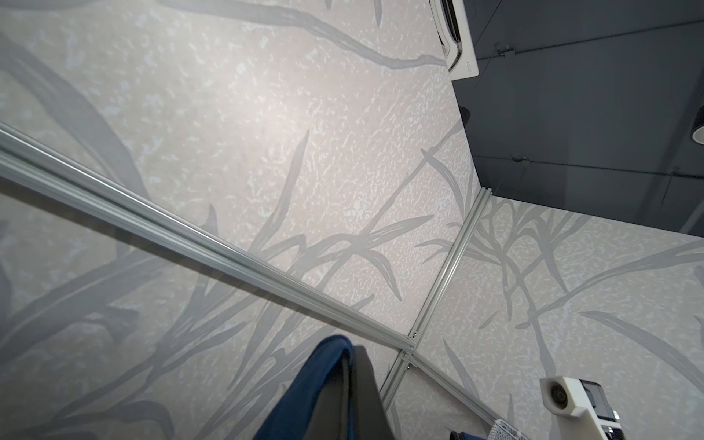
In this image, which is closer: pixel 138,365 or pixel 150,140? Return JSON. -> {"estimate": "pixel 150,140"}
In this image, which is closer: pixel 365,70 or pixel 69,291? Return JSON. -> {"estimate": "pixel 69,291"}
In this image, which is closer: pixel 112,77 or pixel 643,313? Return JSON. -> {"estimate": "pixel 112,77"}
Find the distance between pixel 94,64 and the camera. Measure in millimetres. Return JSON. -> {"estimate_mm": 223}
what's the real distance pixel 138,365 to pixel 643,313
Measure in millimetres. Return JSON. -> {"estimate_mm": 954}
